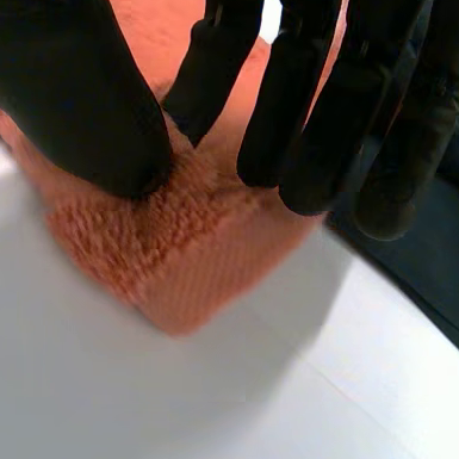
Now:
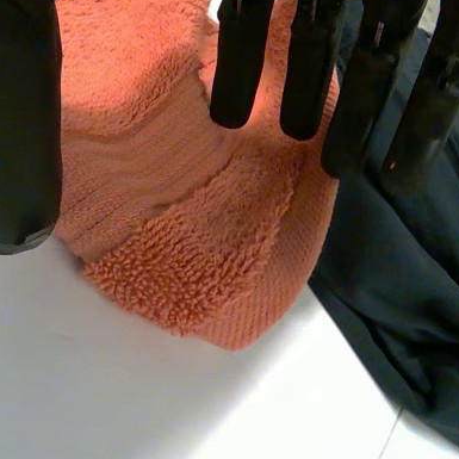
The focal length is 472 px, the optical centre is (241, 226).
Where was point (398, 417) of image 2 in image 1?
out of view
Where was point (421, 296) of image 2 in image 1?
out of view
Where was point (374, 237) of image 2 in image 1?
out of view
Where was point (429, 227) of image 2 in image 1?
out of view
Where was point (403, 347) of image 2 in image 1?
out of view
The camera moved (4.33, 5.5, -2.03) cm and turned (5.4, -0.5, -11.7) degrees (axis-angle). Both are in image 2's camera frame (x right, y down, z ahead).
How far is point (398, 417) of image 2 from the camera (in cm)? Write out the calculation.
In image 1: out of view, so can't triangulate
Depth: about 17.2 cm
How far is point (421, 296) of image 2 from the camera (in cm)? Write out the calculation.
In image 1: out of view, so can't triangulate
Depth: about 17.6 cm
